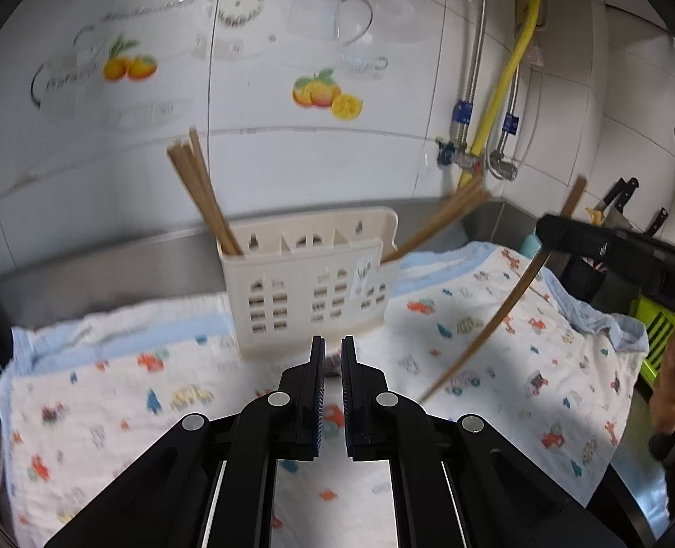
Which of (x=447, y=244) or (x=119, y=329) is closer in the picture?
(x=119, y=329)

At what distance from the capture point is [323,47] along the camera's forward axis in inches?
9.97

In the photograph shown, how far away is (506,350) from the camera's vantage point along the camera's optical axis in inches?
13.51

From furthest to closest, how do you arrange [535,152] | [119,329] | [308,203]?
[535,152], [308,203], [119,329]

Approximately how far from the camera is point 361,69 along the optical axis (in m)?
0.291

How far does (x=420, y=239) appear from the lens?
0.275m

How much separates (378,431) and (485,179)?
2.053 feet

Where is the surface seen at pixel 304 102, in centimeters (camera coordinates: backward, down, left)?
(-29.1, -21.0, 3.9)

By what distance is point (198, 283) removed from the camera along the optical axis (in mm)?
331

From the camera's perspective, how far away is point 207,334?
1.024 feet

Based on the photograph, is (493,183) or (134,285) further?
(493,183)

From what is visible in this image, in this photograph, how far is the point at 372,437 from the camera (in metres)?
0.069

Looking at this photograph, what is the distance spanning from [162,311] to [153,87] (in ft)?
0.887

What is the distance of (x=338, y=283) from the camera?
271 millimetres

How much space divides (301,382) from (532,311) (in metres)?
0.499

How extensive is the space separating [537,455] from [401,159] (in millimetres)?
462

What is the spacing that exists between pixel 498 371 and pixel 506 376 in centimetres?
1.4

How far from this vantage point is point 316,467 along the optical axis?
20.8cm

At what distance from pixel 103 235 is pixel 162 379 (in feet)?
0.630

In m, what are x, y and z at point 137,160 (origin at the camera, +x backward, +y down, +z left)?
(-0.233, -0.128, 0.225)

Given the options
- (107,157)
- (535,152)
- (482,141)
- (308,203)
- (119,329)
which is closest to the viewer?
(107,157)

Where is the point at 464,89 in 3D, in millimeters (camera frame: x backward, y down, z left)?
(-373, -326, -225)

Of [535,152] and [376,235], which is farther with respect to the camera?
[535,152]
